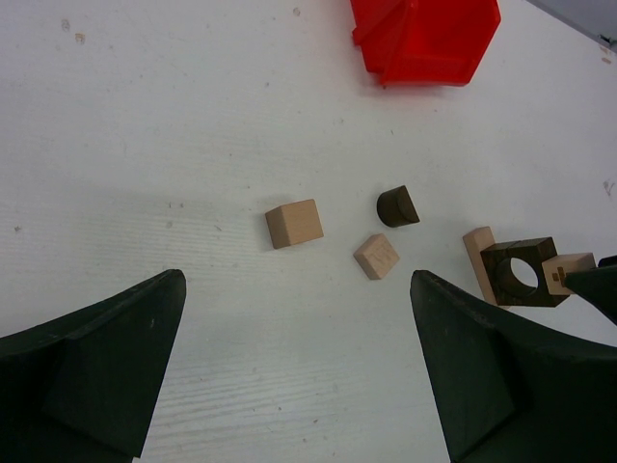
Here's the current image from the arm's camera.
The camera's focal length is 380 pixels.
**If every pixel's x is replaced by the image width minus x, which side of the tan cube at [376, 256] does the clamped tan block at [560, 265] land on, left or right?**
Left.

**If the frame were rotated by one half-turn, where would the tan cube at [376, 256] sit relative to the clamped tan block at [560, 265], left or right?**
Right.

